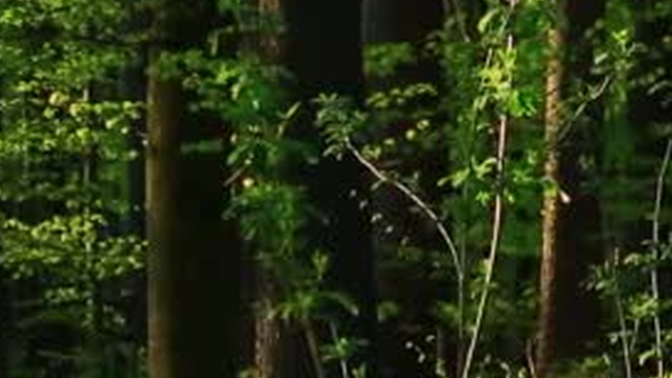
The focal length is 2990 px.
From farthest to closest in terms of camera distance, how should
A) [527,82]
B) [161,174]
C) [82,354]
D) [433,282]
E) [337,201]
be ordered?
[82,354] → [433,282] → [161,174] → [337,201] → [527,82]

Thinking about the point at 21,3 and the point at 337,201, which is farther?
the point at 21,3

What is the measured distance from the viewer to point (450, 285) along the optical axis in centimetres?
3123

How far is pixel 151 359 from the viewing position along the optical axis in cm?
2476

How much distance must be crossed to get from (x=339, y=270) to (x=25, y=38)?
11.4 m

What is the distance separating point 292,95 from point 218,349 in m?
9.08

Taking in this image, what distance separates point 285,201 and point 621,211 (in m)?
13.7

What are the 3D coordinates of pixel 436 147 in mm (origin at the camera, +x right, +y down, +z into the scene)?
(862, -362, 25762)

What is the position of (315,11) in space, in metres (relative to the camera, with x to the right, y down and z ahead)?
(-0.11, -0.95, 16.04)

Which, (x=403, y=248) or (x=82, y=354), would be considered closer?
(x=403, y=248)

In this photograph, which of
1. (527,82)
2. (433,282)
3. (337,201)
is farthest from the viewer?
(433,282)

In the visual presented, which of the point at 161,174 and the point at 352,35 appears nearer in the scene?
the point at 352,35

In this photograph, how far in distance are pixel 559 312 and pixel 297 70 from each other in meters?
9.58

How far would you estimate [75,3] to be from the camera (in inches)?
1069

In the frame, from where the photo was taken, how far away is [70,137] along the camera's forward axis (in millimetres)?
30307

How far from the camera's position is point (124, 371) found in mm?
44233

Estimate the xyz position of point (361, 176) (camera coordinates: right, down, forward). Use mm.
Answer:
(140, -66, 16081)

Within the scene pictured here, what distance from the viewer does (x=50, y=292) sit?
38372 millimetres

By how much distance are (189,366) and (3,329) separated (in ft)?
27.1

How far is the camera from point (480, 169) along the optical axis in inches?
457

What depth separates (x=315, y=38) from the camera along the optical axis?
16043 millimetres

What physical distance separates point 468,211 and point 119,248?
68.2 ft

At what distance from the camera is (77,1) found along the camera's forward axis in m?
26.9
